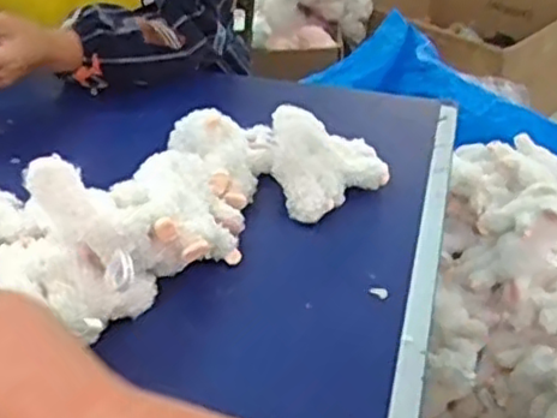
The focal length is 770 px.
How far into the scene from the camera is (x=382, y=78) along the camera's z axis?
4.609ft

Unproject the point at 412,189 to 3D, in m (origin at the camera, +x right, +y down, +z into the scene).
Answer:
(0.126, -0.018, 0.726)

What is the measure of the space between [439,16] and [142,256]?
6.170ft

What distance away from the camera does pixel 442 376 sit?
3.105 ft

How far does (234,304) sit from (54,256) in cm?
13.7

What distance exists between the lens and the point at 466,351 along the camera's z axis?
3.126ft

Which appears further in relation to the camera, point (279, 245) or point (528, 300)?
point (528, 300)

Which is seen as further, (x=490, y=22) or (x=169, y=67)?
(x=490, y=22)

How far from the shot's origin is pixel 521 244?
96.1 cm

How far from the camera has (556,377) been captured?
2.883 ft

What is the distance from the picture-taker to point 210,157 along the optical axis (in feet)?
2.21

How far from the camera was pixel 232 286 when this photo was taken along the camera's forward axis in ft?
1.97

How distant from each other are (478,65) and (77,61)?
1.07m

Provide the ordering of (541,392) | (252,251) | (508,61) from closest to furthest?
(252,251) < (541,392) < (508,61)

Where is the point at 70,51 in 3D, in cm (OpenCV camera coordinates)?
(-21.7, -16.4, 82.2)

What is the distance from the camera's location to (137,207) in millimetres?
563

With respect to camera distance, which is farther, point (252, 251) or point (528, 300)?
point (528, 300)

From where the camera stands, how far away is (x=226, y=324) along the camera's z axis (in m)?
0.57

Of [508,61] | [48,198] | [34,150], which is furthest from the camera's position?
[508,61]

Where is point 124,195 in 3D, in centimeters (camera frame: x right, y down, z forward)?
(-11.5, -1.0, 58.1)

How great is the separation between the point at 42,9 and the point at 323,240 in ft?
1.89

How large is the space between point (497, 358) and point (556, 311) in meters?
0.09

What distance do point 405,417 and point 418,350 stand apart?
0.07m
